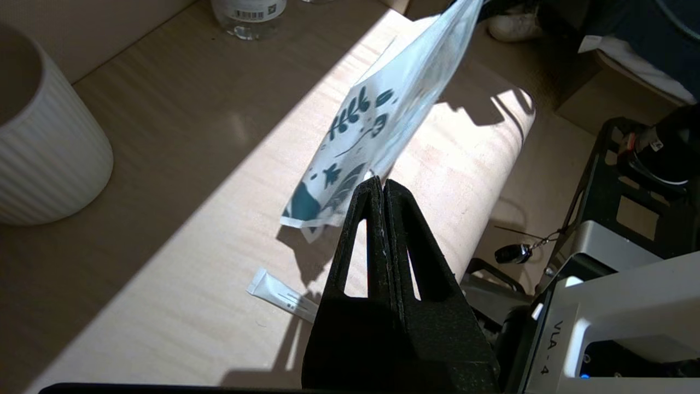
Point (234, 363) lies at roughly 23 cm from the camera.
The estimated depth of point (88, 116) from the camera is 23 cm.
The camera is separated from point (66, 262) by 23 cm.
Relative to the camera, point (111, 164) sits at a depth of 26 cm.
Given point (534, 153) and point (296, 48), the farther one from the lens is point (534, 153).
